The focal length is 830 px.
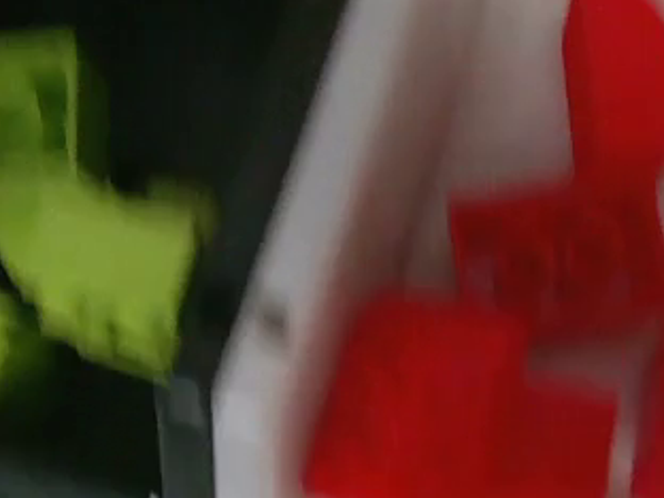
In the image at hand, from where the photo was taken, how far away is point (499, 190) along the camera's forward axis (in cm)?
21.4

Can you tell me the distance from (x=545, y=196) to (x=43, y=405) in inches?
5.14

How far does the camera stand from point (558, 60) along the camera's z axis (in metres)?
0.22

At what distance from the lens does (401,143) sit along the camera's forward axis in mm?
166

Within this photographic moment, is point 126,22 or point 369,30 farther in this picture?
point 126,22

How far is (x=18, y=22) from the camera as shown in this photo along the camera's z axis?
232 mm

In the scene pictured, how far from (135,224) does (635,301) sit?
108 mm

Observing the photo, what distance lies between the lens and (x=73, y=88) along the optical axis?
19.6 cm

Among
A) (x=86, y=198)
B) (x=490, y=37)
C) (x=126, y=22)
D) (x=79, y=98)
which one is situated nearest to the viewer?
(x=86, y=198)

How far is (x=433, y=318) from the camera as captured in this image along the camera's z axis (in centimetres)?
16.4

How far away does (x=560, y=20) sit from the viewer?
0.716 feet

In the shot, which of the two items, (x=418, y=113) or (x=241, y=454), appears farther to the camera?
(x=418, y=113)

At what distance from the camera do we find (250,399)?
131mm

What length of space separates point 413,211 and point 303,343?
7.3 centimetres

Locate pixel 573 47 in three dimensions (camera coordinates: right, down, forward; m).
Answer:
(0.059, -0.049, 0.204)

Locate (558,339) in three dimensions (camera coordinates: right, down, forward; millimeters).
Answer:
(53, 21, 189)

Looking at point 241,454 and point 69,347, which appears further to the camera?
point 69,347

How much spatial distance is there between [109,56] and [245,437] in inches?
5.92

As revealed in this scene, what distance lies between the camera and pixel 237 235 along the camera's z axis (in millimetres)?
140

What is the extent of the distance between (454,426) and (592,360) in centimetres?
5.7

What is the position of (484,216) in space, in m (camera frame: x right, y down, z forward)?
(0.035, -0.007, 0.191)

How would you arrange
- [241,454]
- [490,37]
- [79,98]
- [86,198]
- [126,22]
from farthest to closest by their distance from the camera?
[126,22] > [490,37] > [79,98] > [86,198] > [241,454]
